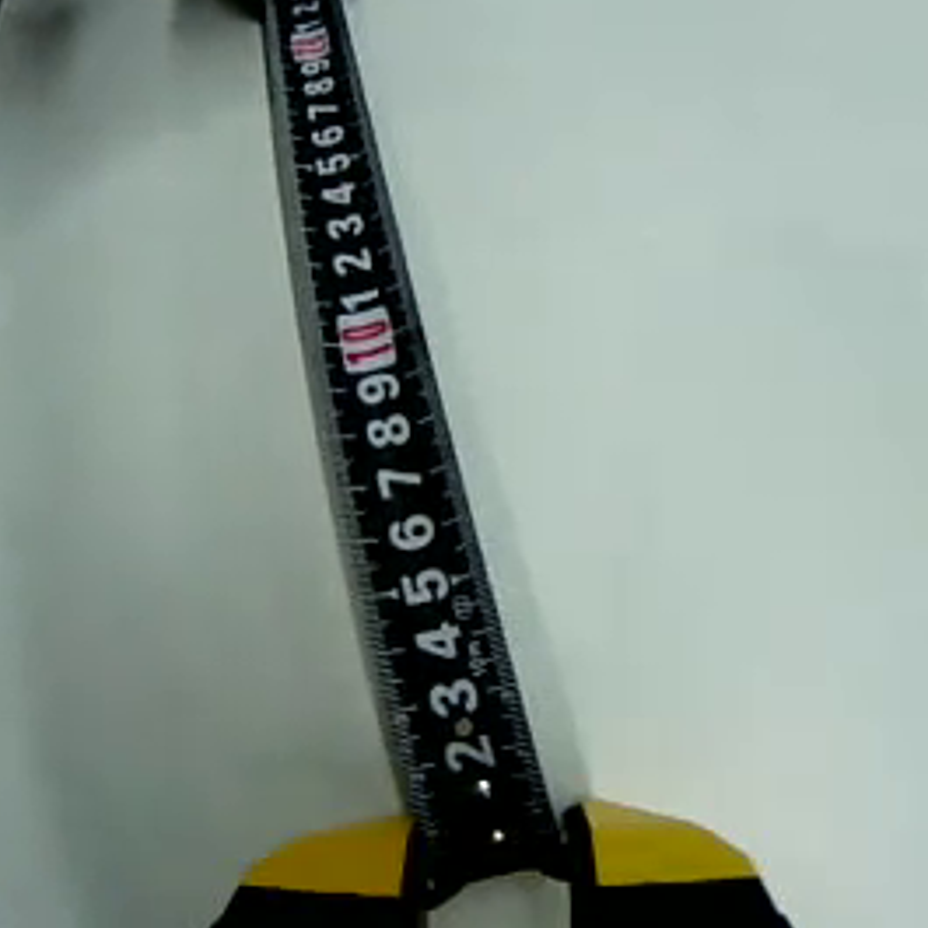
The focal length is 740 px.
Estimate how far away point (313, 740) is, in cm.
13.6
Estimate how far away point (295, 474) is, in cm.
15.2
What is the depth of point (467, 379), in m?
0.155
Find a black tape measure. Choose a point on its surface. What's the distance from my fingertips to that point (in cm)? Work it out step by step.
Where the fingertips would meet: pixel (524, 802), depth ≈ 12.5 cm
Black tape measure: pixel (439, 667), depth ≈ 12.4 cm
Forward = object depth - fingertip depth = 12.4 - 12.5 = -0.1 cm
Right of the fingertips ≈ -1.5 cm
Down from the fingertips ≈ -2.7 cm
Straight-line distance = √(forward² + right² + down²) = √((-0.1)² + (-1.5)² + (-2.7)²) = 3.1 cm
